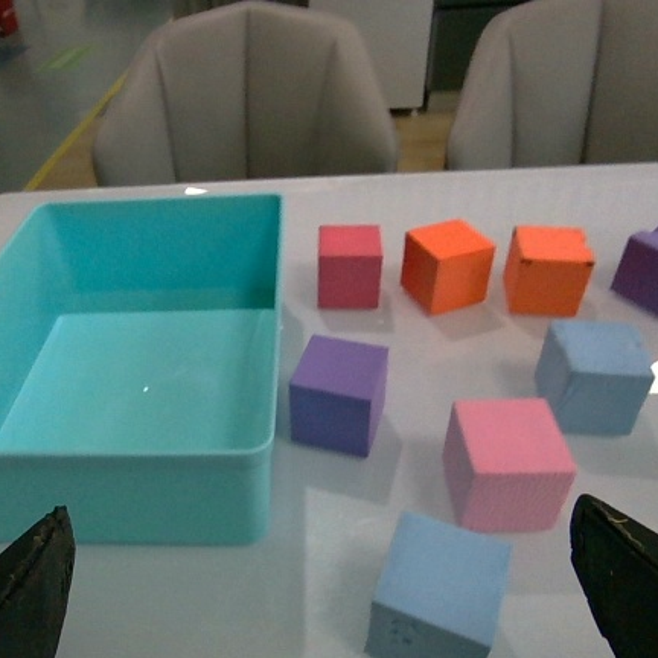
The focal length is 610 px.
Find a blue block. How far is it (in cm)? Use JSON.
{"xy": [591, 376], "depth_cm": 40.9}
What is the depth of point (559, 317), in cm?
55.4
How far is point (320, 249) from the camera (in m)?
0.558
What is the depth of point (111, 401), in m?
0.513
